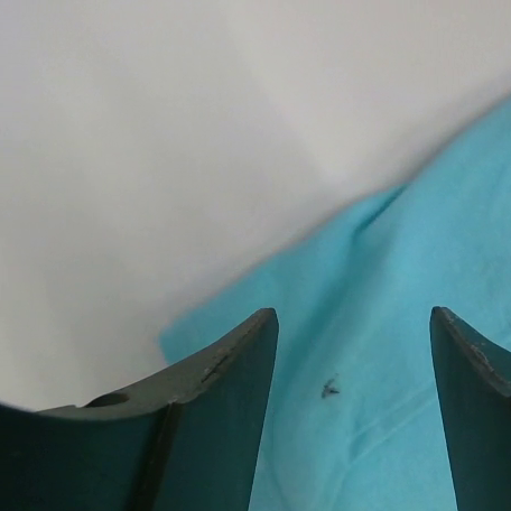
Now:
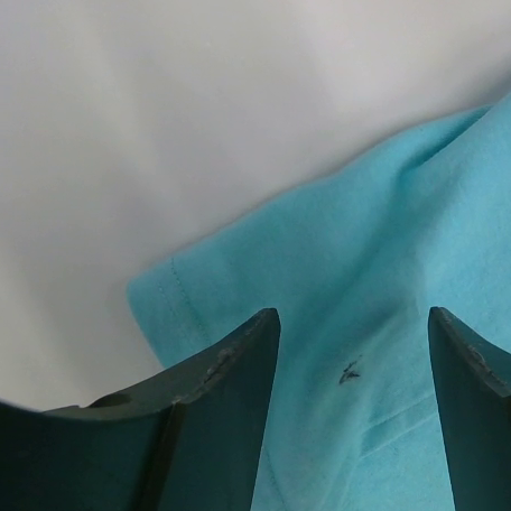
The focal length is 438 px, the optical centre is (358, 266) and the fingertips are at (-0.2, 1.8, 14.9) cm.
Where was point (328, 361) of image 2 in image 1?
[312, 380]
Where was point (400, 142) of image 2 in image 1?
[351, 212]
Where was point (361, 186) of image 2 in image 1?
[326, 247]
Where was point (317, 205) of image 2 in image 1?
[295, 263]
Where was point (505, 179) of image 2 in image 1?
[433, 230]
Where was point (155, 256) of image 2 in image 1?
[177, 312]
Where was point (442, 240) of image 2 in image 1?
[392, 280]
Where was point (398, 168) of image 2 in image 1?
[351, 231]
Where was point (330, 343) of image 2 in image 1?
[312, 366]
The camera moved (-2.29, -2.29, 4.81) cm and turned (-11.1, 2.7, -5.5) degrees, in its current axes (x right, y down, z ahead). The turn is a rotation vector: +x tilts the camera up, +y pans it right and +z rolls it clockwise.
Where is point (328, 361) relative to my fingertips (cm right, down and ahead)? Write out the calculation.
Same point in image 1: (312, 380)
Lens distortion: small
With the camera's turn undone = (312, 380) rotated by (11.1, -2.7, 5.5) degrees = (286, 288)
Shift in y = 288 - 361 = -73 px
Pixels from centre = 288 - 266 = 22 px
Depth = (focal length · move down - pixels from centre · move ahead) / shift = (438 · (-2.29) - 22 · 4.81) / (-73) = (-1003.02 - 105.82) / (-73) = -1108.84 / (-73) = 15.2 cm
Right of the camera = (x - centre x) · depth / focal length = (328 - 358) · 15.2 / 438 = -1.0 cm
Down from the camera = (y - centre y) · depth / focal length = (361 - 266) · 15.2 / 438 = 3.3 cm
From the fingertips = (right, down, depth) - fingertips = (-1.0, 3.3, 15.2) - (-0.2, 1.8, 14.9) = (-0.8, 1.5, 0.3) cm
Is that point where the fingertips would close? maybe
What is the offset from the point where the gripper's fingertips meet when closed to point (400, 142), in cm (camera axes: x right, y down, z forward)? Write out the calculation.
Same point in image 1: (351, 212)
Lens distortion: small
With the camera's turn undone = (351, 212) rotated by (11.1, -2.7, 5.5) degrees = (339, 121)
Shift in x = 339 - 400 = -61 px
Pixels from centre = 339 - 358 = -19 px
Depth = (focal length · move right - pixels from centre · move ahead) / shift = (438 · (-2.29) - (-19) · 4.81) / (-61) = (-1003.02 - (-91.39)) / (-61) = -911.63 / (-61) = 14.9 cm
Right of the camera = (x - centre x) · depth / focal length = (400 - 358) · 14.9 / 438 = 1.4 cm
Down from the camera = (y - centre y) · depth / focal length = (142 - 266) · 14.9 / 438 = -4.2 cm
From the fingertips = (right, down, depth) - fingertips = (1.4, -4.2, 14.9) - (-0.2, 1.8, 14.9) = (1.6, -6.0, 0.0) cm
Is that point where the fingertips would close? no
